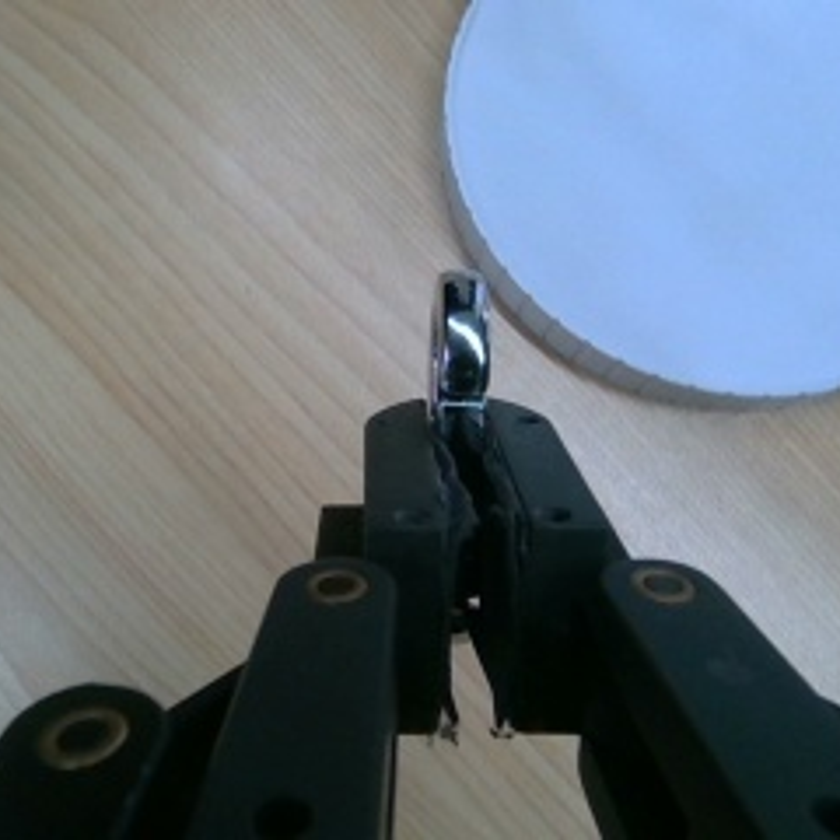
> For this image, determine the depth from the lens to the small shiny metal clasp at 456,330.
99mm.
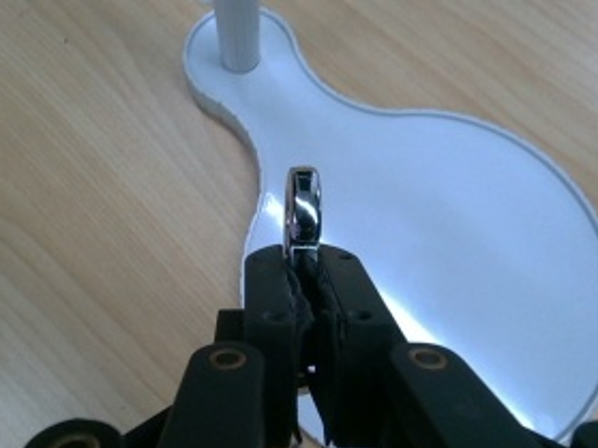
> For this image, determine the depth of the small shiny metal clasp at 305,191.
103mm.
